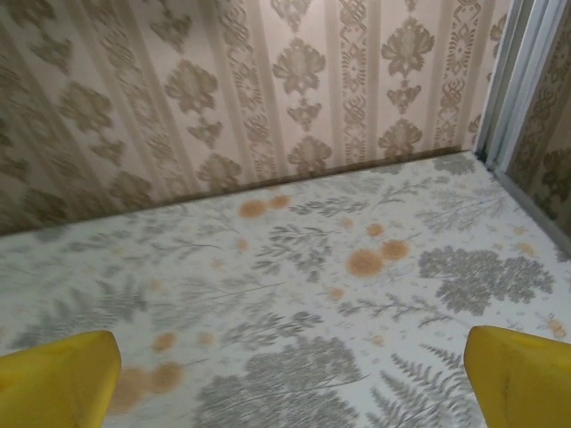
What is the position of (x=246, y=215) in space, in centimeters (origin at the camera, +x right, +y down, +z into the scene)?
(-5.9, 0.2, 49.5)

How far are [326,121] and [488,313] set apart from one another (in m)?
0.317

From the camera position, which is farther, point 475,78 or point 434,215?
point 475,78

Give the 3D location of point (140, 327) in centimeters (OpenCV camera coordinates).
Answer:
(-16.3, 12.6, 38.3)

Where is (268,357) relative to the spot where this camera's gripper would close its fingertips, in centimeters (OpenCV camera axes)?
(-2.1, 10.5, 24.6)

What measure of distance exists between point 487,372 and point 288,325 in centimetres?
29.1

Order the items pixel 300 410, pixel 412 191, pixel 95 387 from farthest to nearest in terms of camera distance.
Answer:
pixel 412 191, pixel 300 410, pixel 95 387

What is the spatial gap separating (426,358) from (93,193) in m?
0.509

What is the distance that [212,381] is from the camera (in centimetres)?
32.9

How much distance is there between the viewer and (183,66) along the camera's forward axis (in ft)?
1.416

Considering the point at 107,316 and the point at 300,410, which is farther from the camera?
the point at 107,316

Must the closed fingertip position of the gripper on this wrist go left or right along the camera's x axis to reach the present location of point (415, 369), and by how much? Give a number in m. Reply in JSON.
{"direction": "right", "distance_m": 0.114}

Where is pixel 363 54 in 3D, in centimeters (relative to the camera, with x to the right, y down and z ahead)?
(9.7, -20.5, 44.7)

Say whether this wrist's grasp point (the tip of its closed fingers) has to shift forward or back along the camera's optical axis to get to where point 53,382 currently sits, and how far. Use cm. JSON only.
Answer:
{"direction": "back", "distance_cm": 2.3}

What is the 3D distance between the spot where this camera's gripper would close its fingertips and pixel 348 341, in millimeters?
269

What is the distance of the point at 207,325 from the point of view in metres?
0.374

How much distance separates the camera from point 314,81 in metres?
0.463

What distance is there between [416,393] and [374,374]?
37mm

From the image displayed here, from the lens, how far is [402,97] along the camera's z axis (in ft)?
1.615

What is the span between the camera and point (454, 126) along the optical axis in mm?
534

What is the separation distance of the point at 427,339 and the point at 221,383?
20.0 centimetres

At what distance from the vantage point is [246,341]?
1.163ft

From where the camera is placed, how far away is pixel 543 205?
0.472 metres

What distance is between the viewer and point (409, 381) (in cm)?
30.6

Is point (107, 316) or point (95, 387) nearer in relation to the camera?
point (95, 387)

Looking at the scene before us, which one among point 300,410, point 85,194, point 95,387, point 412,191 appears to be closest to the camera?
point 95,387

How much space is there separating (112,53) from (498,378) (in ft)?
1.573
